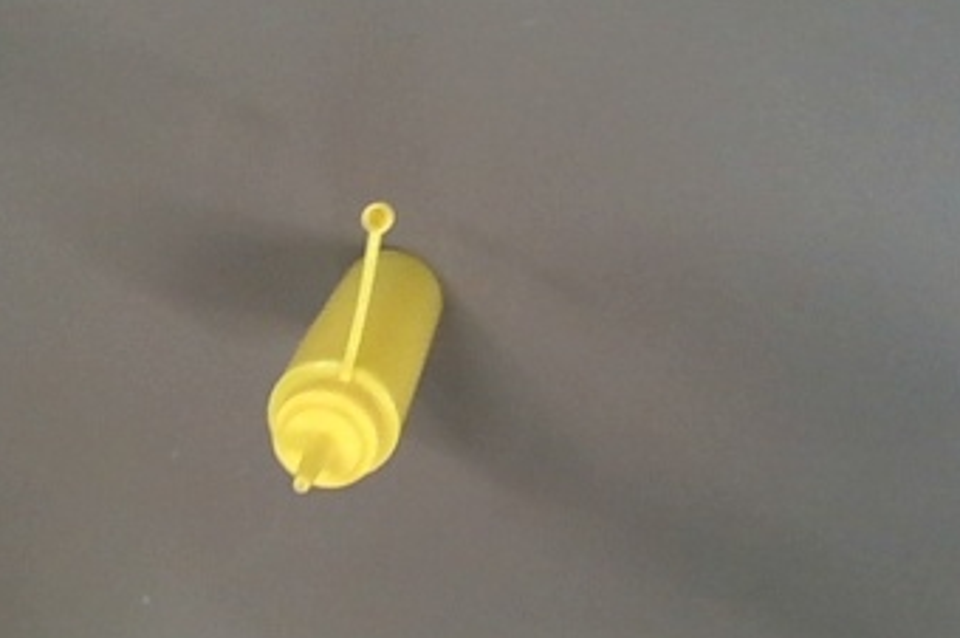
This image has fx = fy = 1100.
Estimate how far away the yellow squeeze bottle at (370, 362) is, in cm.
40.7
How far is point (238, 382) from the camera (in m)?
0.55
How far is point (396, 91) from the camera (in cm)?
47.6
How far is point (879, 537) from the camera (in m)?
0.52
